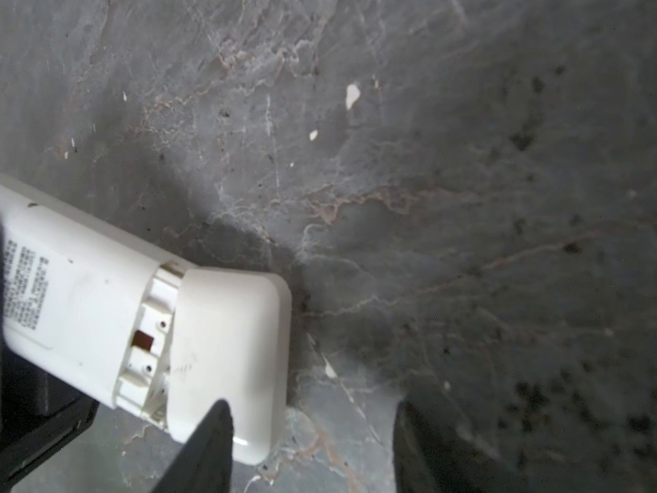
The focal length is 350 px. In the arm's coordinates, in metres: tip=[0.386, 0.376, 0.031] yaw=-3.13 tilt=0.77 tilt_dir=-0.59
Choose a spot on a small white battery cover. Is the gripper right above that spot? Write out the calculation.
Small white battery cover: pixel (229, 342)
Where the gripper would land: (345, 390)
Error right in the image ≈ -0.027 m
Error up in the image ≈ 0.014 m
Image right, in the arm's axes = (cos(yaw), sin(yaw)) = (cos(-3.13), sin(-3.13)) = (-1.000, -0.012)
Image up, in the arm's axes = (-sin(yaw), cos(yaw)) = (0.012, -1.000)
Move = error right × image right + error up × image up = -0.027 × (-1.000, -0.012) + 0.014 × (0.012, -1.000) = (0.027, -0.014) m
Target = tip + move = (0.386, 0.376) + (0.027, -0.014) = (0.413, 0.362) m
Distance to move = √(0.027² + (-0.014)²) = 0.030 m
Lined up (within 0.02 m)? 0.030 ≥ 0.02, so no
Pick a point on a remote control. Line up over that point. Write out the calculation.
Remote control: pixel (78, 282)
Where the gripper would land: (345, 390)
Error right in the image ≈ -0.081 m
Error up in the image ≈ 0.028 m
Image right, in the arm's axes = (cos(yaw), sin(yaw)) = (cos(-3.13), sin(-3.13)) = (-1.000, -0.012)
Image up, in the arm's axes = (-sin(yaw), cos(yaw)) = (0.012, -1.000)
Move = error right × image right + error up × image up = -0.081 × (-1.000, -0.012) + 0.028 × (0.012, -1.000) = (0.081, -0.027) m
Target = tip + move = (0.386, 0.376) + (0.081, -0.027) = (0.467, 0.349) m
Distance to move = √(0.081² + (-0.027)²) = 0.085 m
Lined up before the move (within 0.02 m)? 0.085 ≥ 0.02, so no
